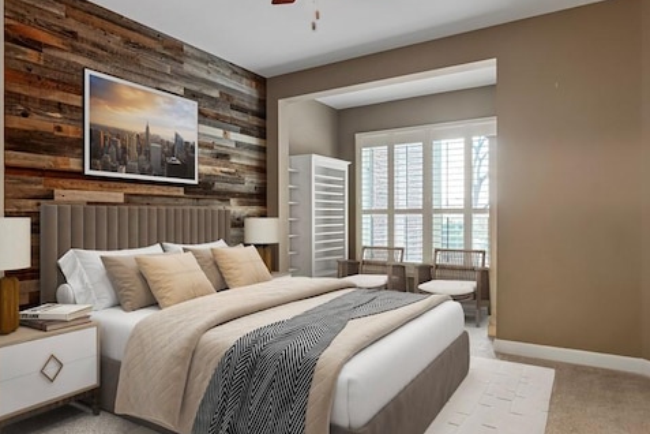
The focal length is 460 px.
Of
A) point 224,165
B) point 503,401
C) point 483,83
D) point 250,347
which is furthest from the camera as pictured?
point 483,83

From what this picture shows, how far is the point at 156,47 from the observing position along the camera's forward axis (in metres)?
4.06

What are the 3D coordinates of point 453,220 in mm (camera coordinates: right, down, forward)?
(1708, 46, 6203)

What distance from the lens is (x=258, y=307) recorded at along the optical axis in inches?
112

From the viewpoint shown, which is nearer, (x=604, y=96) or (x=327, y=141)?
(x=604, y=96)

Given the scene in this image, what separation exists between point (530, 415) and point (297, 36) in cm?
357

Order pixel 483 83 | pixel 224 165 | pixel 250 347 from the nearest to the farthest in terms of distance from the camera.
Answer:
pixel 250 347 → pixel 224 165 → pixel 483 83

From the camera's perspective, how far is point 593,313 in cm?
382

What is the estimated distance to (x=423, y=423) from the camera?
251 centimetres

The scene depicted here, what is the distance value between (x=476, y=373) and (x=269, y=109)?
12.0 feet

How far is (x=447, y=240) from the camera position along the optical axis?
6.24 meters

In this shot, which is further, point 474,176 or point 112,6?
point 474,176

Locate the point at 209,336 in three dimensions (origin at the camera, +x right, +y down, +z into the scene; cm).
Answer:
(-61, 62, 236)

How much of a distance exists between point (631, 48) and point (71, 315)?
4389 mm

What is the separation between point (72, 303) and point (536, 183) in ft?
12.3

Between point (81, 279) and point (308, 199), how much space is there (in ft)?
10.5

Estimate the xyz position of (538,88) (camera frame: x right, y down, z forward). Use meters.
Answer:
(1.83, -1.11, 3.99)

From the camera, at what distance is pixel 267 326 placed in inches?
96.7

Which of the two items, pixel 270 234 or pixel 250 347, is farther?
pixel 270 234

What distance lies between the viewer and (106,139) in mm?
3597

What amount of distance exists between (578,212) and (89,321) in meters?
3.75

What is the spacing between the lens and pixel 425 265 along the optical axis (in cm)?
612

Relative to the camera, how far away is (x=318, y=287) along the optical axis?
3.54 meters
